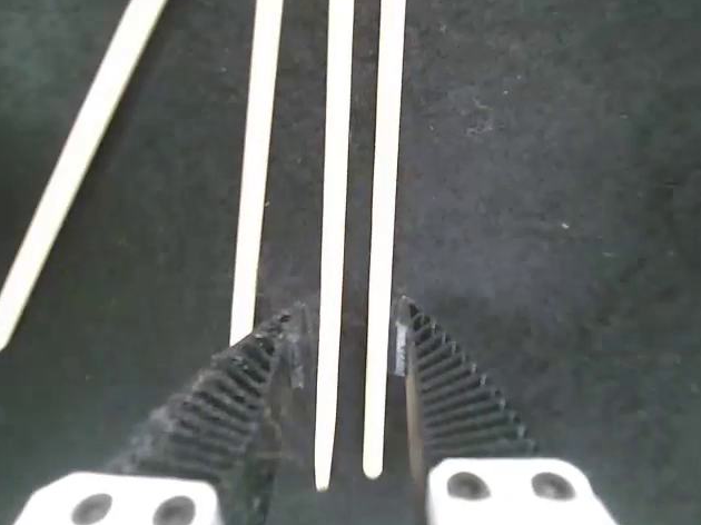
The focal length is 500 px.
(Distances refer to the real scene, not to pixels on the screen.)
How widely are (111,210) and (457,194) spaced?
0.096 m

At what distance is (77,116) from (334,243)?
0.248 ft

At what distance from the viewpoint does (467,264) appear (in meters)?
0.146

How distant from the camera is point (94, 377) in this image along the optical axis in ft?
0.506

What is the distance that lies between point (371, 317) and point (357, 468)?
0.051 metres

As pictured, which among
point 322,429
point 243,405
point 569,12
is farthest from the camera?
point 322,429

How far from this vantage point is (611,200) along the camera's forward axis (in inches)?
5.62

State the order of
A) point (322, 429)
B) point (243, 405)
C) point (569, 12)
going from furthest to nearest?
point (322, 429) > point (569, 12) > point (243, 405)

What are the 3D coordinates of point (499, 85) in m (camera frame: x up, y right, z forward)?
(0.047, 0.039, 0.133)

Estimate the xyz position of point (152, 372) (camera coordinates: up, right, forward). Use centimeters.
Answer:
(-3.3, -6.0, 15.4)

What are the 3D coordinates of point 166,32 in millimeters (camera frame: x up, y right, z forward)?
(58, -47, 128)

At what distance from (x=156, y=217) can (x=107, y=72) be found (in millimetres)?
39

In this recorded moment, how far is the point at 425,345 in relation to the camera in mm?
115

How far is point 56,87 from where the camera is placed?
0.428 feet

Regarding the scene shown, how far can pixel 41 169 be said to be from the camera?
0.446ft

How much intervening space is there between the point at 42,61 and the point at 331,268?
0.092 metres

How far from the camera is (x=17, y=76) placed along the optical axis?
0.129 m

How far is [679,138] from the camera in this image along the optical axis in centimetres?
13.9

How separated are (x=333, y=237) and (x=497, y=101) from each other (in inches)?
2.24

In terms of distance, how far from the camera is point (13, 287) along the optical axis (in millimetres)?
144

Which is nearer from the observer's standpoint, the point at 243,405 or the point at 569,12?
the point at 243,405

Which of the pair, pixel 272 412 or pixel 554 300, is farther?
pixel 554 300
